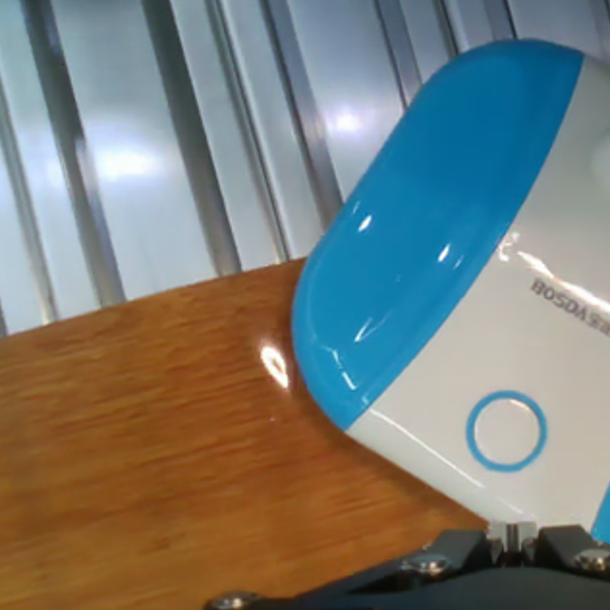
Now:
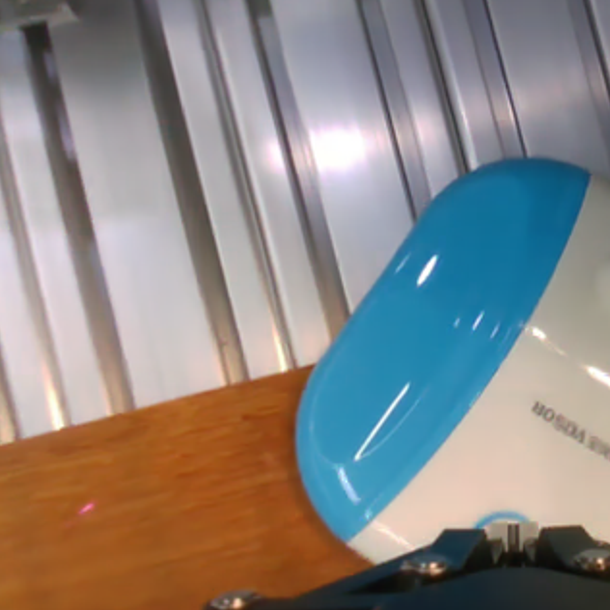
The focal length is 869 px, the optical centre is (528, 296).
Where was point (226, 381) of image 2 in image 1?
[219, 273]
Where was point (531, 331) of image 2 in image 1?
[528, 212]
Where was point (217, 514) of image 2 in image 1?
[211, 409]
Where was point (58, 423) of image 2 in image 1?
[46, 320]
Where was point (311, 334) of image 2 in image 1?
[303, 229]
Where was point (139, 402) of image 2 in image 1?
[130, 296]
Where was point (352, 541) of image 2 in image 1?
[349, 429]
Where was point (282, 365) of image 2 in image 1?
[274, 260]
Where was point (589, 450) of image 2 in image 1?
[590, 328]
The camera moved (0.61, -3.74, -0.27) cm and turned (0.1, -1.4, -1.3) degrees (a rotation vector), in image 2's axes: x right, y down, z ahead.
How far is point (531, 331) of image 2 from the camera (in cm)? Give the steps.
In image 1: (528, 212)
Lens distortion: small
With the camera's turn undone = (528, 212) rotated by (-0.1, 1.4, 1.3) degrees = (551, 214)
Disparity in y = 214 − 331 = -117 px
Pixels from centre = 214 − 296 = -82 px
Depth = (focal length × move down − pixels from centre × move ahead) / disparity = (869 × (-3.74) − (-82) × (-0.27)) / (-117) = (-3250.06 − 22.14) / (-117) = -3272.2 / (-117) = 28.0 cm
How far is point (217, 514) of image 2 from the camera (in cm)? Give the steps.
In image 1: (211, 409)
Lens distortion: small
With the camera's turn undone = (211, 409) rotated by (-0.1, 1.4, 1.3) degrees = (232, 403)
Disparity in y = 403 − 514 = -111 px
Pixels from centre = 403 − 296 = 107 px
Depth = (focal length × move down − pixels from centre × move ahead) / disparity = (869 × (-3.74) − 107 × (-0.27)) / (-111) = (-3250.06 − (-28.89)) / (-111) = -3221.17 / (-111) = 29.0 cm
